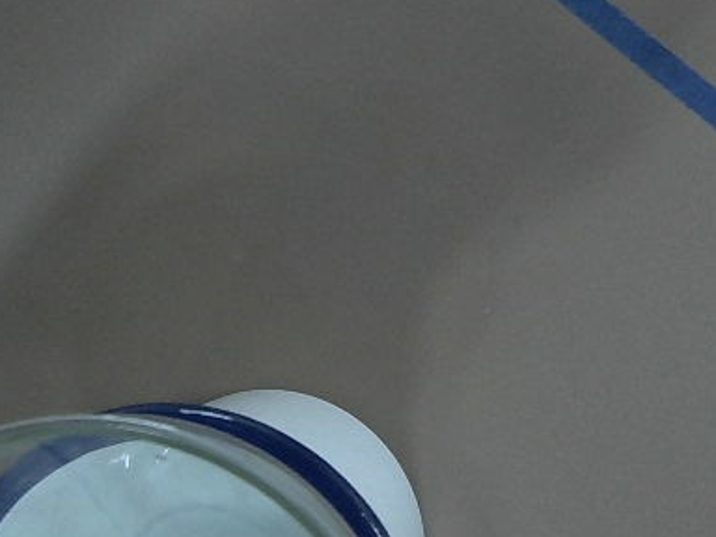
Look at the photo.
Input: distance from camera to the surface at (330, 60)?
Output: About 0.288m.
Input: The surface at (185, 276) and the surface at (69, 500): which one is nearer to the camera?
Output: The surface at (69, 500).
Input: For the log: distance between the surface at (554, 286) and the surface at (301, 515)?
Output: About 0.128m.
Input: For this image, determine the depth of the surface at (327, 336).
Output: About 0.286m.
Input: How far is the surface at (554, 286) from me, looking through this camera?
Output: About 0.276m.
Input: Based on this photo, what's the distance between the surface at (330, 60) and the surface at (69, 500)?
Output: About 0.164m.
